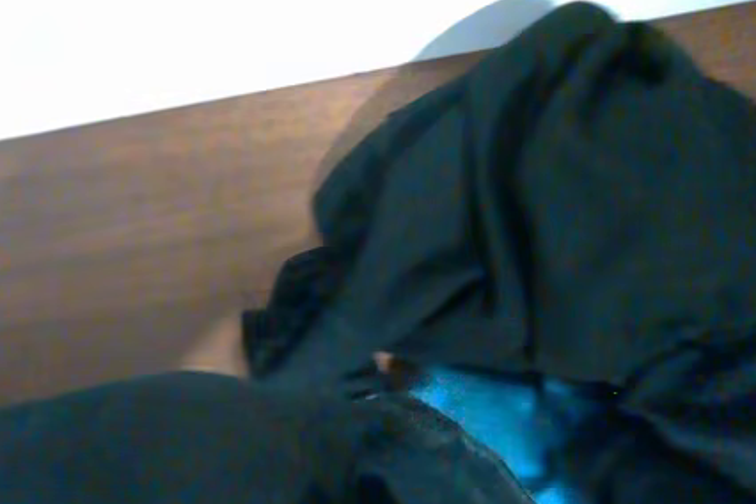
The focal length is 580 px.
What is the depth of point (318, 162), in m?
0.404
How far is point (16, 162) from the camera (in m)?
0.442
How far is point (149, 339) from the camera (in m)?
0.401
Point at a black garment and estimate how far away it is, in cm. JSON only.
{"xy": [547, 210], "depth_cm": 26.3}
